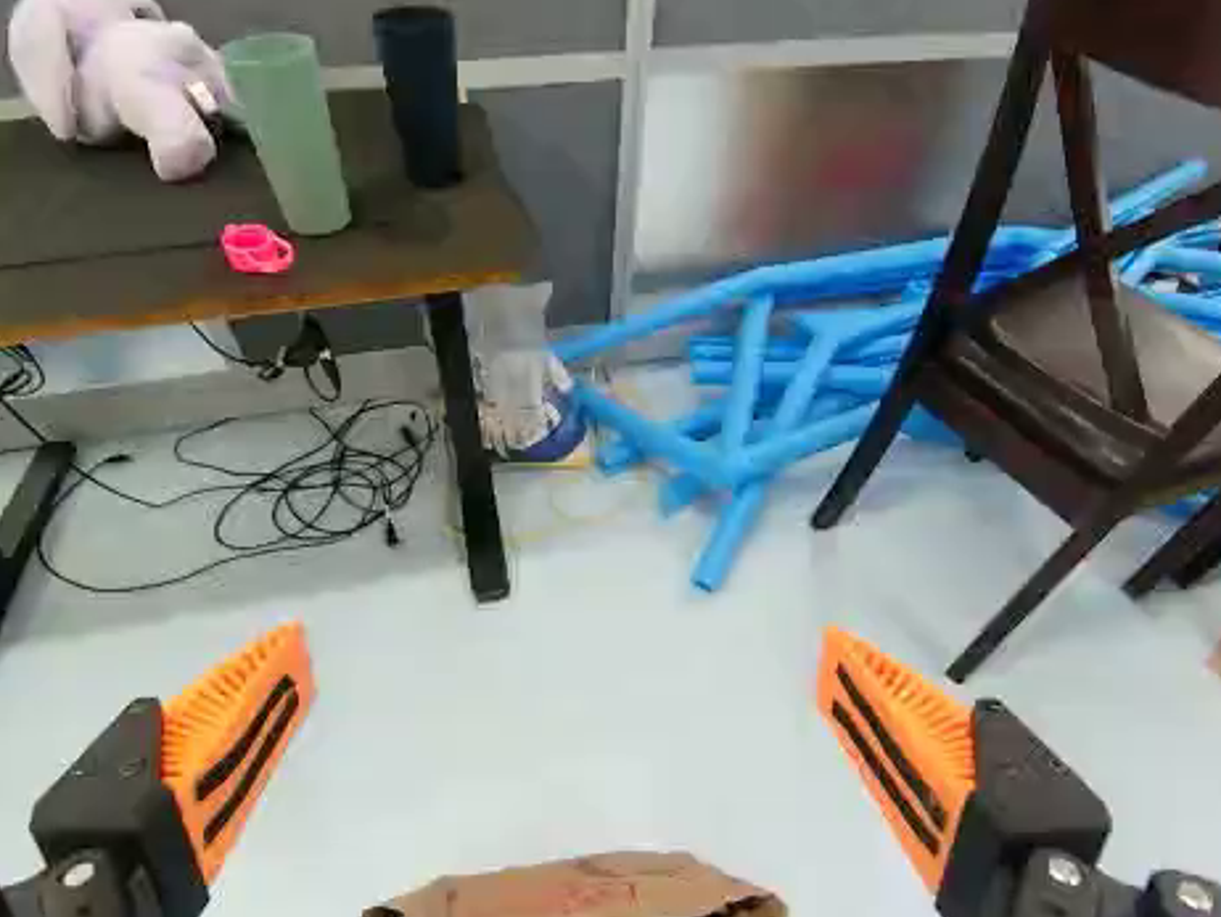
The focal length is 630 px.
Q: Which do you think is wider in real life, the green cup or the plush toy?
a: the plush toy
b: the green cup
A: a
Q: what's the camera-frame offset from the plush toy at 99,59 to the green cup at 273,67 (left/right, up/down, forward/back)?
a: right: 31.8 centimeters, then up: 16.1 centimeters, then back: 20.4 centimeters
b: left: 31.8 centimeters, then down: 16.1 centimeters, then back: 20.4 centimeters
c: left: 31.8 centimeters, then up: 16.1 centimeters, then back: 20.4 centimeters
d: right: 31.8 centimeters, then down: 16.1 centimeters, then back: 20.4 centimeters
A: d
